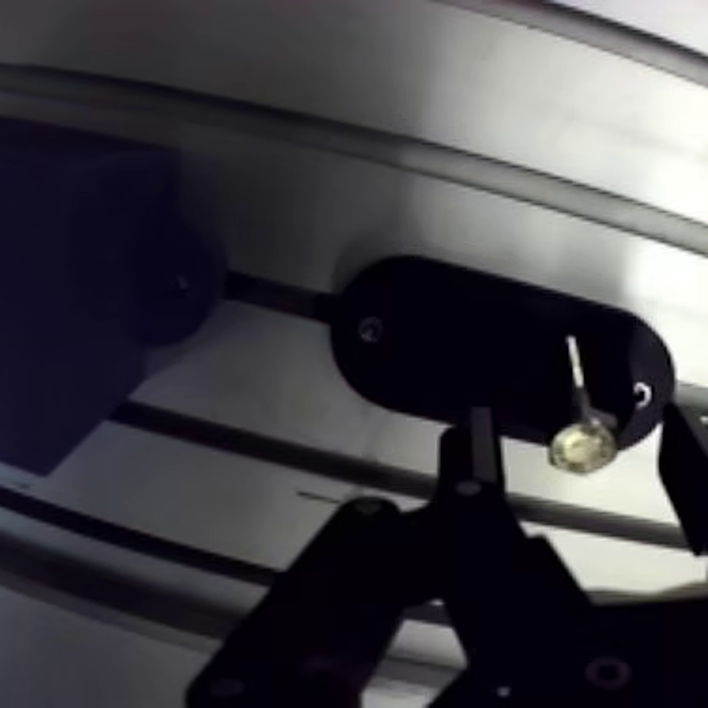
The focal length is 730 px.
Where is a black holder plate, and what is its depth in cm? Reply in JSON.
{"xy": [449, 332], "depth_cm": 20.4}
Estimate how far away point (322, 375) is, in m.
0.218
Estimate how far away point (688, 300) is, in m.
0.214
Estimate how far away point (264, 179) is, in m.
0.199
